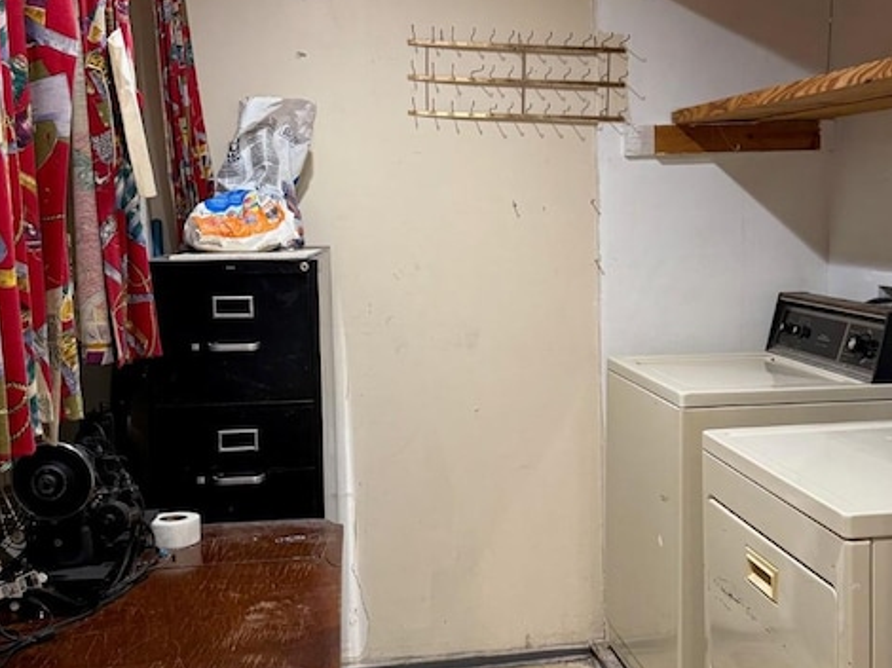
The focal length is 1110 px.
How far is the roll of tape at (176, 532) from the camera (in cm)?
227.7
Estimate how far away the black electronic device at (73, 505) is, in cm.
204.1
